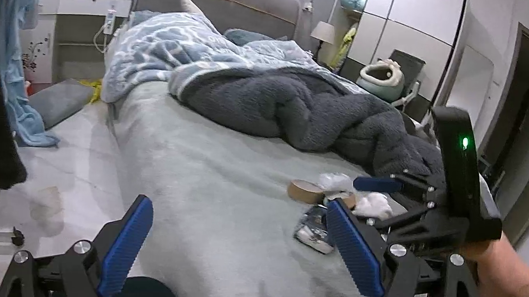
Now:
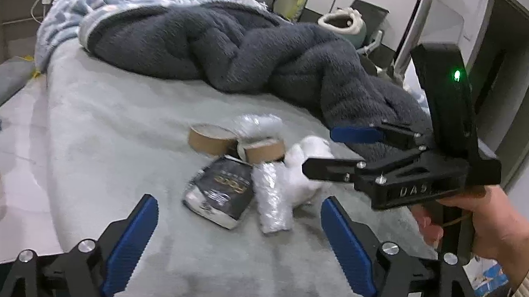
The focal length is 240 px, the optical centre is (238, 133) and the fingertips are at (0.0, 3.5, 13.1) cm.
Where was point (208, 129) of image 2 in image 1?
[302, 184]
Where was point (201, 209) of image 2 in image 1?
[310, 240]
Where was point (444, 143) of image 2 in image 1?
[450, 202]
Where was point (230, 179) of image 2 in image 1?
[325, 221]
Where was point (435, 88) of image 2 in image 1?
[446, 154]
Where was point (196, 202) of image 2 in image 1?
[306, 236]
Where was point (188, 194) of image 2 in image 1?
[300, 231]
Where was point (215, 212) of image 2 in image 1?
[320, 242]
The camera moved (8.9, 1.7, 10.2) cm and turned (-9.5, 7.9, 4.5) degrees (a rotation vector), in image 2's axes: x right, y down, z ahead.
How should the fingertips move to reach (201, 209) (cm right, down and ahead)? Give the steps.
Same point in image 1: (310, 240)
Lens distortion: too large to triangulate
Depth by eye ≈ 19.5 cm
Right of the camera ≈ -3.1 cm
Down from the camera ≈ 6.5 cm
Offset = (right, down, depth) − fingertips = (-3.1, 6.5, 19.5) − (0.0, 3.5, 13.1) = (-3.1, 3.0, 6.4) cm
If I closed now, would that point be between the fingertips? no
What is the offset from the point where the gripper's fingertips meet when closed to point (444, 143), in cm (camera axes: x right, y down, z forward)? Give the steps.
Same point in image 1: (450, 202)
Lens distortion: too large to triangulate
Depth by eye ≈ 13.2 cm
Right of the camera ≈ 15.7 cm
Down from the camera ≈ 0.7 cm
Offset = (right, down, depth) − fingertips = (15.7, 0.7, 13.2) − (0.0, 3.5, 13.1) = (15.7, -2.8, 0.1) cm
If I closed now, would that point be between the fingertips? no
